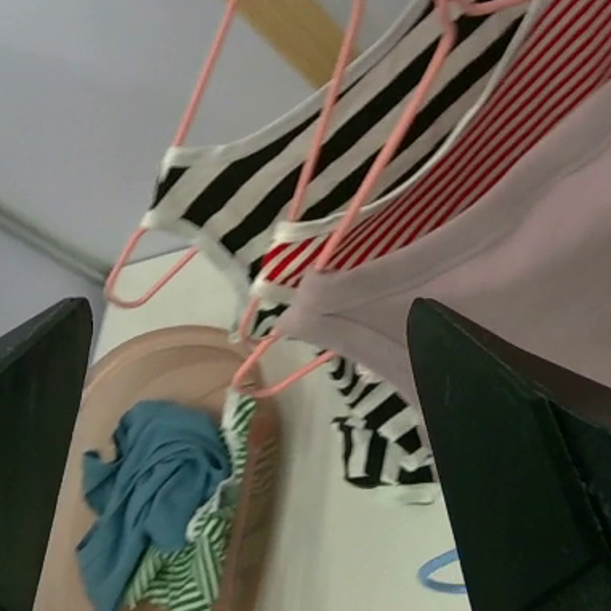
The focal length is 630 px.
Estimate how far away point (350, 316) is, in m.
0.306
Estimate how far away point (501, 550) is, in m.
0.096
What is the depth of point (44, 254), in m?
1.071
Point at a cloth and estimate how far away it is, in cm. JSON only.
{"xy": [172, 462], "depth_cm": 73.9}
